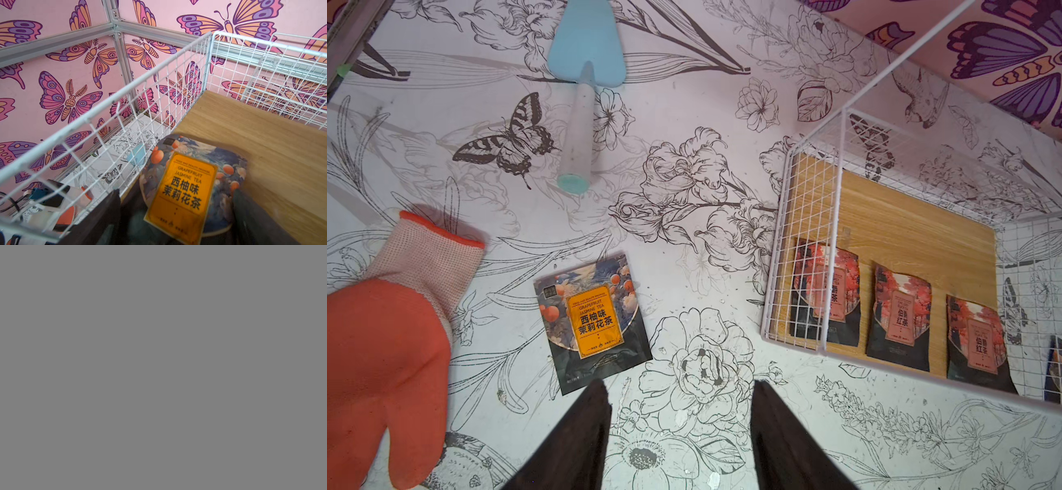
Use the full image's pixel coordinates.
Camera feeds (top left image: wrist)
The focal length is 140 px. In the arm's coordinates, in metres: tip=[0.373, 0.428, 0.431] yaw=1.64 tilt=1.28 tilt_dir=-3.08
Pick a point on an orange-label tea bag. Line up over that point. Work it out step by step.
Orange-label tea bag: pixel (185, 191)
Where the gripper would land: (177, 198)
Gap right in the image ≈ 0.005 m
Gap up in the image ≈ 0.004 m
Image right, in the arm's axes = (cos(yaw), sin(yaw)) = (cos(1.64), sin(1.64)) = (-0.069, 0.998)
Image up, in the arm's axes = (-sin(yaw), cos(yaw)) = (-0.998, -0.069)
Move = gap right × image right + gap up × image up = 0.005 × (-0.069, 0.998) + 0.004 × (-0.998, -0.069) = (-0.004, 0.005) m
Goal = tip + move = (0.373, 0.428) + (-0.004, 0.005) = (0.369, 0.433) m
Length of the move = √((-0.004)² + 0.005²) = 0.006 m
Lined up before moving (within 0.02 m)? 0.006 < 0.02, so yes
